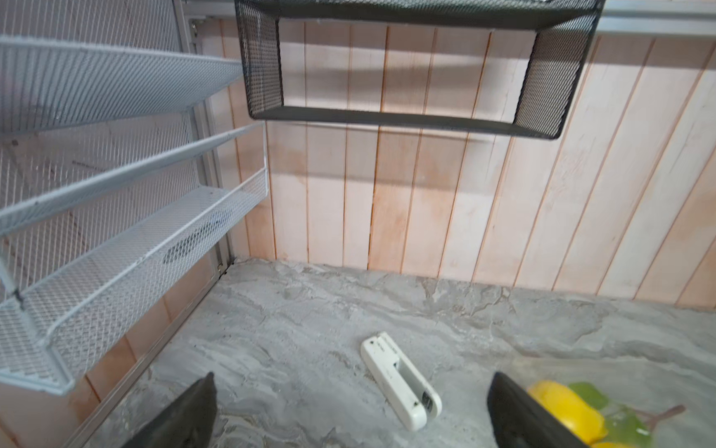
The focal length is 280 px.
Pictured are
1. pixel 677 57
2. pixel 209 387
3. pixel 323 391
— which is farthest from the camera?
pixel 677 57

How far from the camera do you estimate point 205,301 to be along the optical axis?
42.8cm

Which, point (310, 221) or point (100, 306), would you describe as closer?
point (100, 306)

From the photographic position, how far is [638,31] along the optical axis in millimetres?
342

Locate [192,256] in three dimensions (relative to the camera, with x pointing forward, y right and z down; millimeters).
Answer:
(281, -171, 31)

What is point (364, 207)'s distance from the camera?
468mm

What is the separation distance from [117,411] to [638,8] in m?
0.701

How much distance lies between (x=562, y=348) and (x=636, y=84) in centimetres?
34.4

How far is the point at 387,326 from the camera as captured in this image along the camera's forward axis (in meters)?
0.401

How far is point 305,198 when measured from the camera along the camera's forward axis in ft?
1.535

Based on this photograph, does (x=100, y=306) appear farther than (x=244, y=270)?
No

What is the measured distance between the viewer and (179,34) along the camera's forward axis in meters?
0.379

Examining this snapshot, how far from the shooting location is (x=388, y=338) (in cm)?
34.8

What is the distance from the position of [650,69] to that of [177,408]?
574mm

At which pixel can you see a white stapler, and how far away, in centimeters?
(400, 381), 29.8 centimeters

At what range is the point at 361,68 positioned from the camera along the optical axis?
39.0 cm

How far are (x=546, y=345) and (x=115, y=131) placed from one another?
0.579 metres

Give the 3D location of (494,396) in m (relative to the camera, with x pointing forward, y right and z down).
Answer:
(0.091, 0.044, 0.053)
